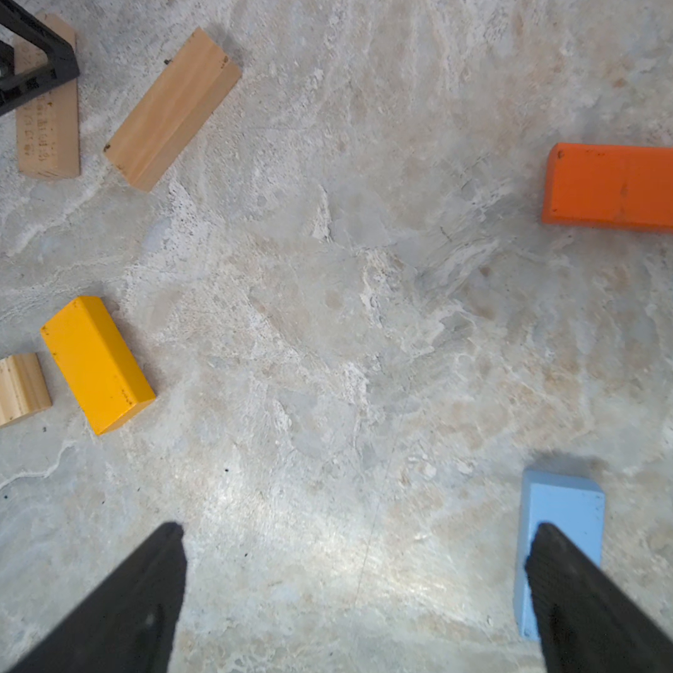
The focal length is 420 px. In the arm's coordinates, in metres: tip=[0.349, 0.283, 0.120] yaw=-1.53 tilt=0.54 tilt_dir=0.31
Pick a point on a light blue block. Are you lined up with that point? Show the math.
Light blue block: at (563, 504)
Where the gripper would land: (400, 433)
Gap right in the picture ≈ 0.069 m
Gap up in the picture ≈ -0.022 m
Picture right, in the arm's axes = (cos(yaw), sin(yaw)) = (cos(-1.53), sin(-1.53)) = (0.041, -0.999)
Picture up, in the arm's axes = (-sin(yaw), cos(yaw)) = (0.999, 0.041)
Move = gap right × picture right + gap up × picture up = 0.069 × (0.041, -0.999) + (-0.022) × (0.999, 0.041) = (-0.019, -0.070) m
Target = tip + move = (0.349, 0.283) + (-0.019, -0.070) = (0.330, 0.213) m
Distance to move = √((-0.019)² + (-0.070)²) = 0.073 m
Lined up (within 0.02 m)? 0.073 ≥ 0.02, so no
